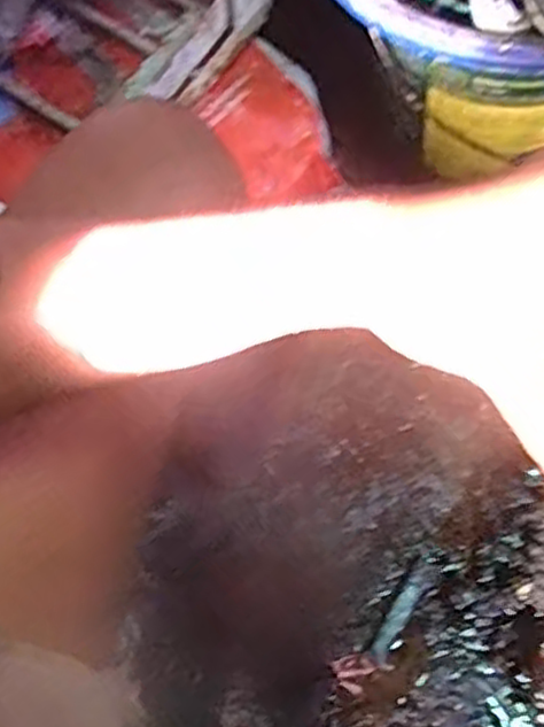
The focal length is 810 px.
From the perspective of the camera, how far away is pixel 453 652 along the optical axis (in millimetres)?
799

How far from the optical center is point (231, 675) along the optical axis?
2.592 feet

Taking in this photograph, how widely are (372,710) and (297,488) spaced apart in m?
0.246

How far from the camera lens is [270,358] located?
2.962 ft

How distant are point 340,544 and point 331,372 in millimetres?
196

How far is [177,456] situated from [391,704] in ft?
1.126

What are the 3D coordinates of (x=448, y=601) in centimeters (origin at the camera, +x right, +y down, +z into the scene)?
(18.6, 25.2, 82.0)

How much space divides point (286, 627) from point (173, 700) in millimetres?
135

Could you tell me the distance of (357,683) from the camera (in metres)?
0.787

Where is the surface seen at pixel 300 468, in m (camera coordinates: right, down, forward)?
(0.031, 0.119, 0.885)

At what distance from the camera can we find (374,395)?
923mm

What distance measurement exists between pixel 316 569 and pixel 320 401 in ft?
0.615

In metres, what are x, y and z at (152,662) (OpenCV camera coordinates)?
(-0.121, 0.302, 0.787)

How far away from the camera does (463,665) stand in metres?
0.793

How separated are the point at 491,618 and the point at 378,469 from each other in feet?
0.661

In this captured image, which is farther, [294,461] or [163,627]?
[294,461]

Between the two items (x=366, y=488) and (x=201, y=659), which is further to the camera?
(x=366, y=488)

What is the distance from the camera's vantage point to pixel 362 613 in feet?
2.684

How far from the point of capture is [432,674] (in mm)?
788

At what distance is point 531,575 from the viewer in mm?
827
